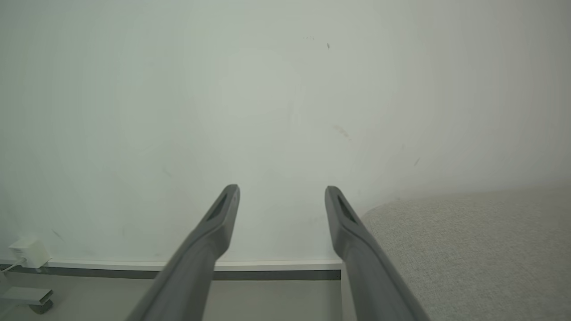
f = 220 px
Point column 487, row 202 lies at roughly 29.9 centimeters from the camera.
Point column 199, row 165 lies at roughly 53.2 centimeters from the camera.
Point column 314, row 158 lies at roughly 49.7 centimeters from the camera.
